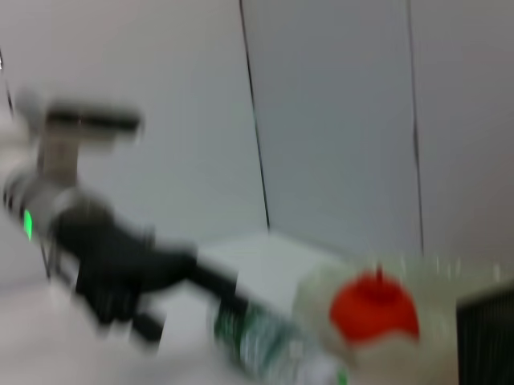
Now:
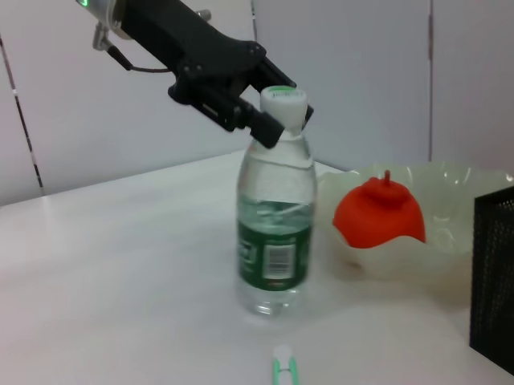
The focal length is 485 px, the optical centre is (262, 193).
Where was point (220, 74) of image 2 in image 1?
moved
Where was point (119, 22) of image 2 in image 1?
moved
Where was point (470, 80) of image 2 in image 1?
[454, 180]
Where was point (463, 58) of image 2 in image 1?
[447, 161]
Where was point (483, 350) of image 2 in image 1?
out of view
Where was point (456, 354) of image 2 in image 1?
out of view
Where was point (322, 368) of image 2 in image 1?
out of view
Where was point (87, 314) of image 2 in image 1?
out of view
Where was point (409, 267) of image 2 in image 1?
[402, 364]
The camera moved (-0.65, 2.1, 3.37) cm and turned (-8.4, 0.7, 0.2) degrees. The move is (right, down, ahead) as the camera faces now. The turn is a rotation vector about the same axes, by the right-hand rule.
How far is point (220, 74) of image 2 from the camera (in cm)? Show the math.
Same point in image 1: it moved, so can't triangulate
Depth ≈ 33.6 cm
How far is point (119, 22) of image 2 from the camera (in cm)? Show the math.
Same point in image 1: it moved, so can't triangulate
Depth ≈ 36.3 cm
